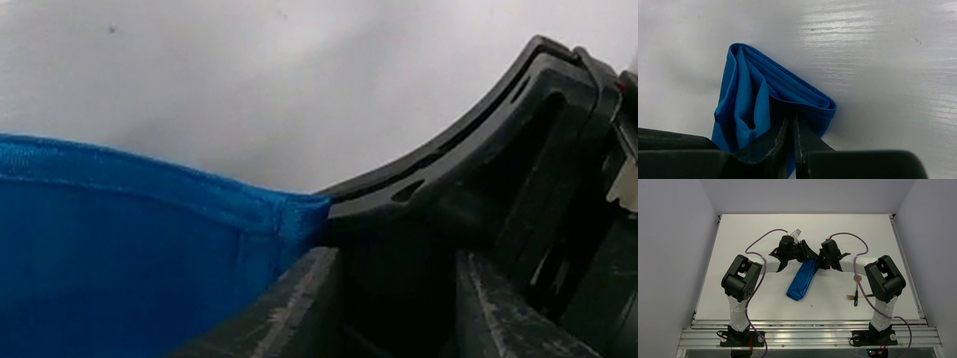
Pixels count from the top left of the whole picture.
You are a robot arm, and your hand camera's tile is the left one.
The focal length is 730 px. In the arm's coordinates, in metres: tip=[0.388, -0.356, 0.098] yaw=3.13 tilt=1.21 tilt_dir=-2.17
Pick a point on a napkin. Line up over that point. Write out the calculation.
Napkin: at (70, 264)
Going straight down, the gripper lands at: (331, 255)
Offset right in the image ≈ -0.036 m
Offset up in the image ≈ -0.001 m
Image right, in the arm's axes = (cos(yaw), sin(yaw)) = (cos(3.13), sin(3.13)) = (-1.000, 0.012)
Image up, in the arm's axes = (-sin(yaw), cos(yaw)) = (-0.012, -1.000)
Move = offset right * image right + offset up * image up = -0.036 * (-1.000, 0.012) + (-0.001) * (-0.012, -1.000) = (0.036, 0.001) m
New position = tip + move = (0.388, -0.356) + (0.036, 0.001) = (0.424, -0.355) m
Length of the move = sqrt(0.036^2 + 0.001^2) = 0.036 m
Lined up before moving (within 0.02 m)? 0.036 >= 0.02, so no
